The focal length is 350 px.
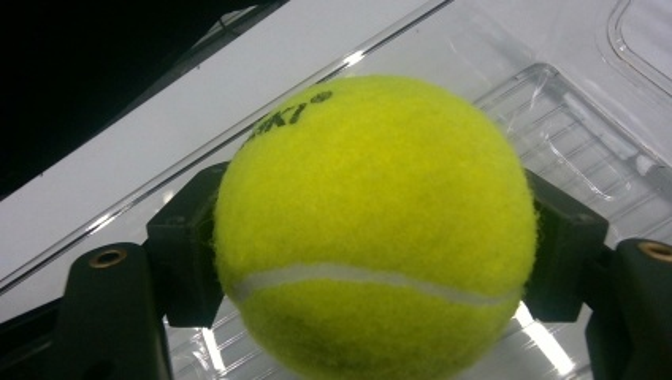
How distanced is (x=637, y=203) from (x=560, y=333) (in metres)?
0.063

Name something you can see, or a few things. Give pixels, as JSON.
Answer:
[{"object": "ball", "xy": [373, 230]}]

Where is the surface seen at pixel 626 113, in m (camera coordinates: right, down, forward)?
(0.129, -0.034, 0.152)

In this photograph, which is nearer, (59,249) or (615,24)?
(615,24)

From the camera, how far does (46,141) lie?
1.015 m

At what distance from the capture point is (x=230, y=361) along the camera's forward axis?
0.157m

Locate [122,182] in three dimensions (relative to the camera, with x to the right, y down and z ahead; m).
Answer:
(-0.132, -0.004, 0.212)

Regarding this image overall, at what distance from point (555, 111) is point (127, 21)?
1126 millimetres

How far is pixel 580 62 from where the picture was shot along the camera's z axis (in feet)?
0.536

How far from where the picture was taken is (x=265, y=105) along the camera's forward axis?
209 millimetres

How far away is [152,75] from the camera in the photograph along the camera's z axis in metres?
1.121

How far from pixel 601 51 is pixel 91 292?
0.708 feet

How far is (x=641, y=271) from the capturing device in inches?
2.41

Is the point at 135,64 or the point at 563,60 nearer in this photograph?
the point at 563,60

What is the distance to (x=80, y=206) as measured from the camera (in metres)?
0.213

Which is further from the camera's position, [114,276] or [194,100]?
[194,100]

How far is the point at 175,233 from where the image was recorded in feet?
0.229

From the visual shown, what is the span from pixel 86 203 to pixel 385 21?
0.217 meters
